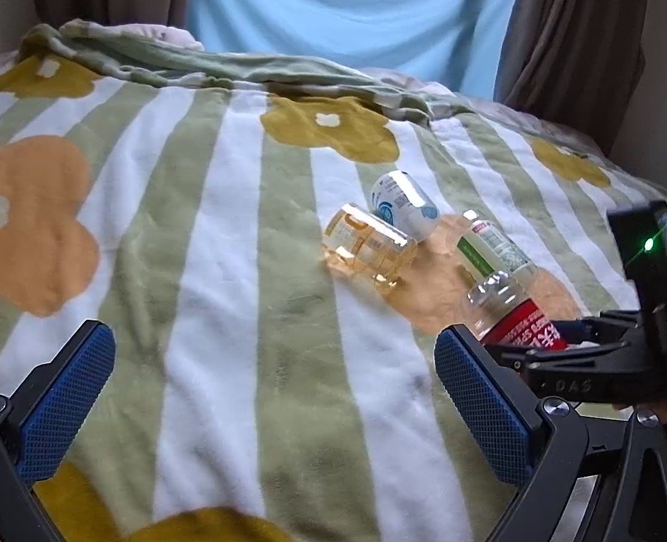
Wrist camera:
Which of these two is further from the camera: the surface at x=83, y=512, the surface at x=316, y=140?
surface at x=316, y=140
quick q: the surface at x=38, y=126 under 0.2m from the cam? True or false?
False
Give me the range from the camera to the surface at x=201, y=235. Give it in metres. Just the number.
0.373
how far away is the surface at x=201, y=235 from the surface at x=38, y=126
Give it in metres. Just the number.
0.282
